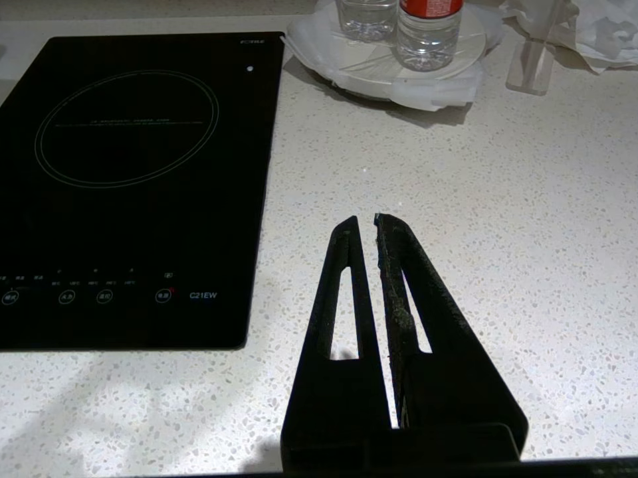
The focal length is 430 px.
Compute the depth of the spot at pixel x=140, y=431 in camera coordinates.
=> 29 centimetres
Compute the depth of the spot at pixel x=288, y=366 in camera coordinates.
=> 31 centimetres
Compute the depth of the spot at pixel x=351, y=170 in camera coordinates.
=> 41 centimetres
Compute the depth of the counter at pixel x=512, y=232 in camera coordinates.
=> 36 centimetres
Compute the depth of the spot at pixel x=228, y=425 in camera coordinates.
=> 29 centimetres
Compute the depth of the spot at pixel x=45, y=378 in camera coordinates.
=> 31 centimetres
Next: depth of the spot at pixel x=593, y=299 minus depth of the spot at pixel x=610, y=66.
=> -16 centimetres
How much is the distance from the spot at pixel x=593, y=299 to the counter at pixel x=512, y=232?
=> 8 centimetres
